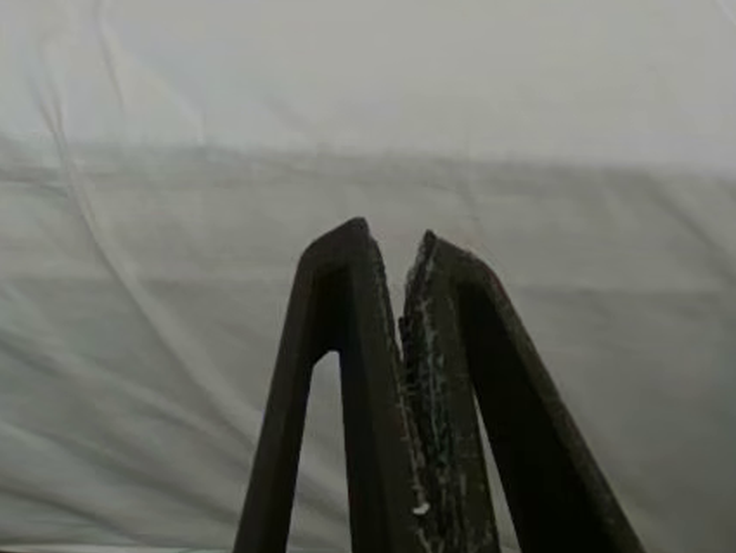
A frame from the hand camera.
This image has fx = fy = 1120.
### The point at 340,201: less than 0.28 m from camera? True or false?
false

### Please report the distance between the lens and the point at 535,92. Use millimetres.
487 mm

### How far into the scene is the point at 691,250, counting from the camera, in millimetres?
477 mm

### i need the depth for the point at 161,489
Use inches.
21.5 in

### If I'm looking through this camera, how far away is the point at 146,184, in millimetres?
479 mm

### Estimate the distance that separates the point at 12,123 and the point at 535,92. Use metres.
0.224 m

